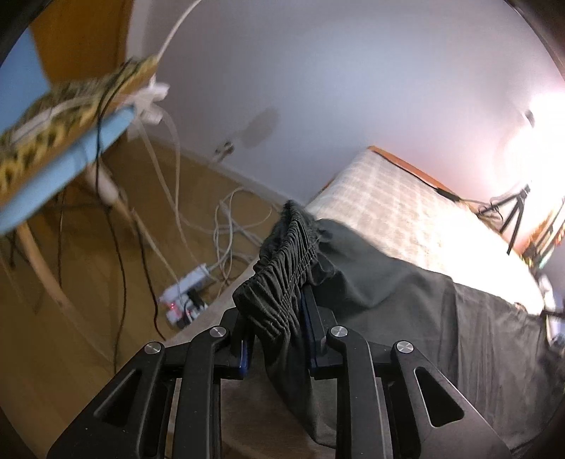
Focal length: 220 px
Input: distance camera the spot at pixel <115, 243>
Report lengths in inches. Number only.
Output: 21.9
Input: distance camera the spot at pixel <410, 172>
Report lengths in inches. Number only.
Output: 16.9
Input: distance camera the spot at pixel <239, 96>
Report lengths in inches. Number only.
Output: 26.0
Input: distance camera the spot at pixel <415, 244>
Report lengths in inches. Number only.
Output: 9.5
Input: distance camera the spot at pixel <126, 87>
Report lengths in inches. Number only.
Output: 7.5
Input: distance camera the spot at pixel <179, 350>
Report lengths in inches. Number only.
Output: 2.7
